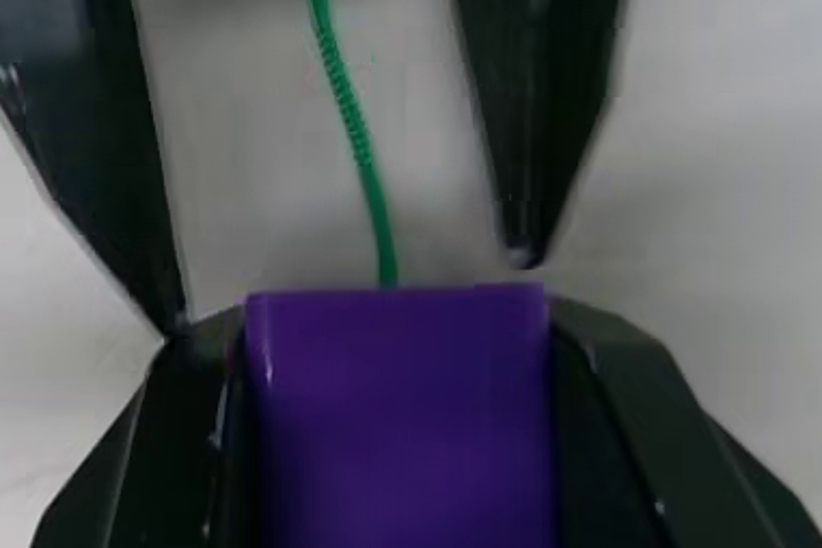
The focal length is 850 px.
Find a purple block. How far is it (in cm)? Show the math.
Location: (404, 400)
Opposite edges: (262, 451), (551, 440)
Apparent size = √((551 − 262)² + (451 − 440)²) = 289 px
Physical size ≈ 2.6 cm
Depth = focal length × physical size / apparent size = 850 × 2.6 / 289 = 7.6 cm
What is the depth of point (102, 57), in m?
0.07
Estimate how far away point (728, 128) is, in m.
0.10
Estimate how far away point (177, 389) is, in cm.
7.3
